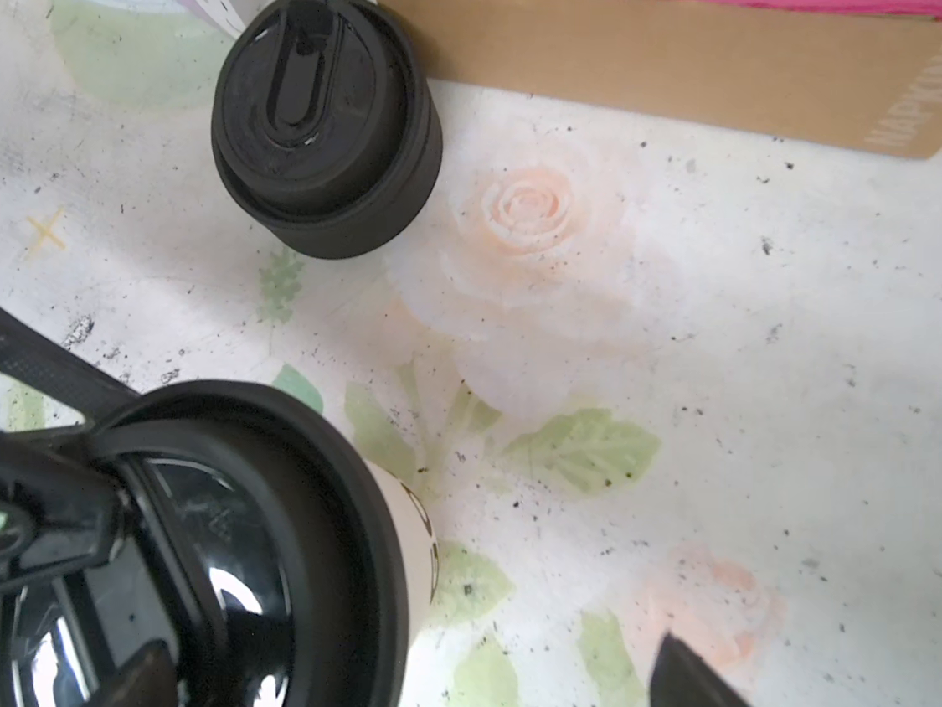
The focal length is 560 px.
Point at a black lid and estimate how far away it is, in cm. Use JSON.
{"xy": [326, 126], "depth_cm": 20.1}
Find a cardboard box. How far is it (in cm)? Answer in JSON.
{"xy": [878, 84], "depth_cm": 17.1}
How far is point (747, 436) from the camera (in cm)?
19.1
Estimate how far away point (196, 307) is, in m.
0.255
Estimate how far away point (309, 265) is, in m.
0.246
